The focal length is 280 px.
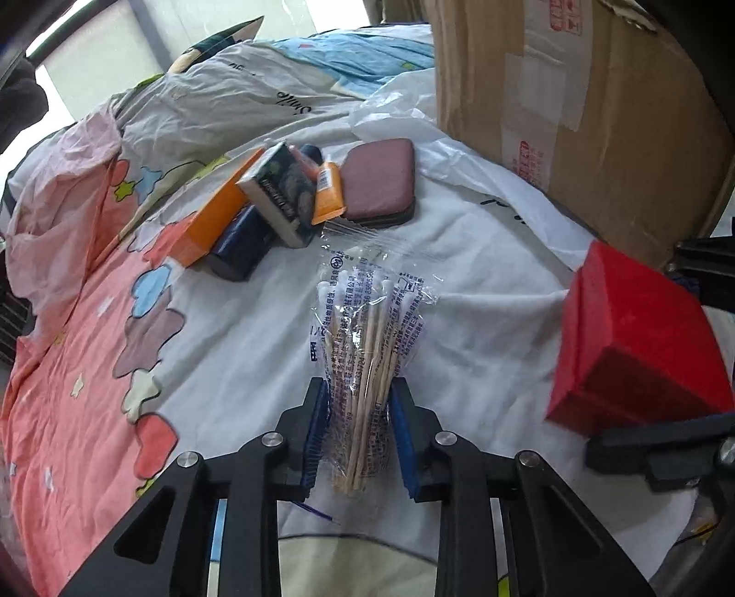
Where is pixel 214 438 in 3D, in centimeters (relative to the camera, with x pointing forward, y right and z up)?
(13.1, -7.8, -6.8)

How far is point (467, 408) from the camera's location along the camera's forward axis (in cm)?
11.7

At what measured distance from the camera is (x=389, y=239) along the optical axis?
17.0 cm

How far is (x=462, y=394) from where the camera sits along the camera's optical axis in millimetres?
120

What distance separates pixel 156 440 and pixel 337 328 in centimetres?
14.5

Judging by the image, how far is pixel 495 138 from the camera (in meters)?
0.155

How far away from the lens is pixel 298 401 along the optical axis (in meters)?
0.132

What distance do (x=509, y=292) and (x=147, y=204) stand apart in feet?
1.457

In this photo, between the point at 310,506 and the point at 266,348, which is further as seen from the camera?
the point at 266,348

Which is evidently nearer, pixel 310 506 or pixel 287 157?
pixel 310 506

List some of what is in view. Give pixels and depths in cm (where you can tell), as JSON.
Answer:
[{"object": "bedsheet", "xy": [238, 349], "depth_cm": 15.8}, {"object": "cardboard box", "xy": [573, 92]}]

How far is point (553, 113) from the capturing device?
0.325ft

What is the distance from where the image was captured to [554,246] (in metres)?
0.125

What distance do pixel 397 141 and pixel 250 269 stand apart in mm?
163

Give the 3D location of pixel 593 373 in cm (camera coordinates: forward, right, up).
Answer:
(4.7, 5.4, -1.3)

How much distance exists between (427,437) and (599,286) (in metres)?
0.071

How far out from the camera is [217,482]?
0.063m

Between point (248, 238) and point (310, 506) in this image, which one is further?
point (248, 238)
